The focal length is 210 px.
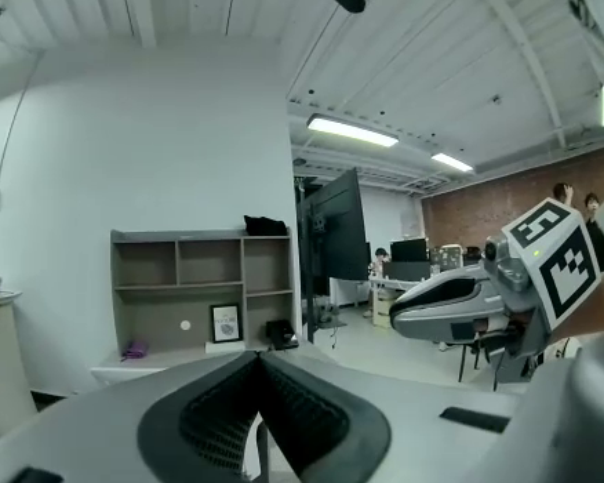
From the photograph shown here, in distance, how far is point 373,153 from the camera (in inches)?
143.42

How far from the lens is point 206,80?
1.060 metres

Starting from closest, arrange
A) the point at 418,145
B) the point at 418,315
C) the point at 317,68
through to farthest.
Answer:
the point at 418,315, the point at 317,68, the point at 418,145

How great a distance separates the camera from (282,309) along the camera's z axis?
114.0cm

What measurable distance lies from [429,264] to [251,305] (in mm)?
2255

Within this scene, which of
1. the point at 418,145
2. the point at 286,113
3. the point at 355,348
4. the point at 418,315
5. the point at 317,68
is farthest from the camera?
the point at 418,145

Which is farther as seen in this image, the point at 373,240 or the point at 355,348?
the point at 373,240

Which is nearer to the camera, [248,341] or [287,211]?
[248,341]

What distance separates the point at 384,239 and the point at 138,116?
4880 mm

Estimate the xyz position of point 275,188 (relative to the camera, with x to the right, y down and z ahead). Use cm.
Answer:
(-15.1, -30.9, 118.2)

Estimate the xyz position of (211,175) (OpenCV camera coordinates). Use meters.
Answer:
(-0.479, -0.363, 1.032)

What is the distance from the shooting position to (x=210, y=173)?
1.030m

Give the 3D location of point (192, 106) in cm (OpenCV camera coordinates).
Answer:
(-62.0, -81.9, 101.0)

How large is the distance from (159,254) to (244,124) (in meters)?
0.900

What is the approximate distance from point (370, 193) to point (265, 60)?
3.998 metres

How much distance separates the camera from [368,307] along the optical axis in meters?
3.920

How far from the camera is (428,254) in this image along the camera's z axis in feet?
8.265

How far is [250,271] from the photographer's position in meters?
1.085

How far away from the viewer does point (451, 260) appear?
2.356 m

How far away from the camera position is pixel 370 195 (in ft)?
15.801

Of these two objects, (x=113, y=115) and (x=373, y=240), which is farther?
(x=373, y=240)

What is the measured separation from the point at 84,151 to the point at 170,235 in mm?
744

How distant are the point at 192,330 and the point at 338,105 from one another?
2.797 m
